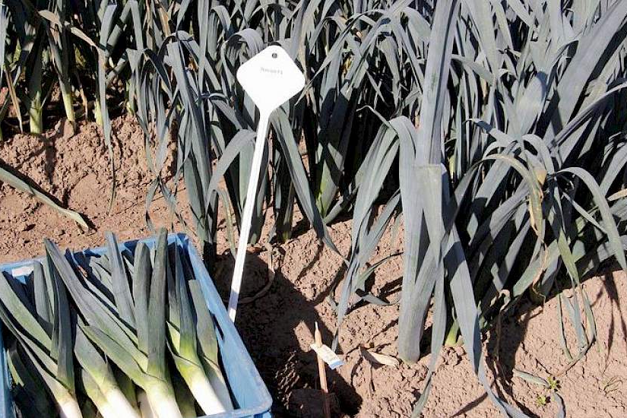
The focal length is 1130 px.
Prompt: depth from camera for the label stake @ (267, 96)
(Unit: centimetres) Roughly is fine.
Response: The label stake @ (267, 96) sits about 229 centimetres away.

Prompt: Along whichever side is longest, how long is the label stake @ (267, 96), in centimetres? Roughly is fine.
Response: About 56 centimetres.

